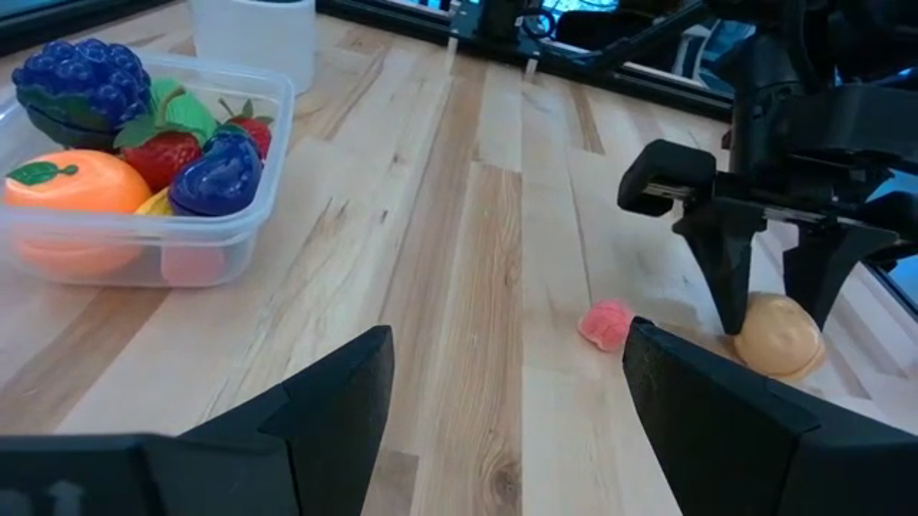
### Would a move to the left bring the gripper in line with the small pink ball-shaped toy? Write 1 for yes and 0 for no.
0

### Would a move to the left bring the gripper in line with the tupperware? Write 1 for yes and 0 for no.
1

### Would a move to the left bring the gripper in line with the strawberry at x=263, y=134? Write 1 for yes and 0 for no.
1

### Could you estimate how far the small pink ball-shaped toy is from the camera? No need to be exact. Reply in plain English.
Its depth is about 26 centimetres.

